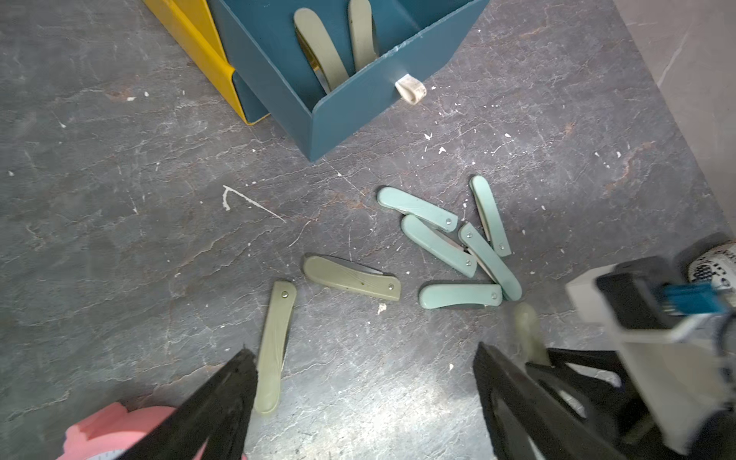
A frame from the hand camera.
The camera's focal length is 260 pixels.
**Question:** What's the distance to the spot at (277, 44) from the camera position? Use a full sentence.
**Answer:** In this image, the depth of the spot at (277, 44) is roughly 21.5 cm.

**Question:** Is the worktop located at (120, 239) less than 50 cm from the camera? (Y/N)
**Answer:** Y

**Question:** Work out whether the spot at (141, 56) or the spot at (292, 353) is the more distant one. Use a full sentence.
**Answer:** Measured from the camera, the farther of the spot at (141, 56) and the spot at (292, 353) is the spot at (141, 56).

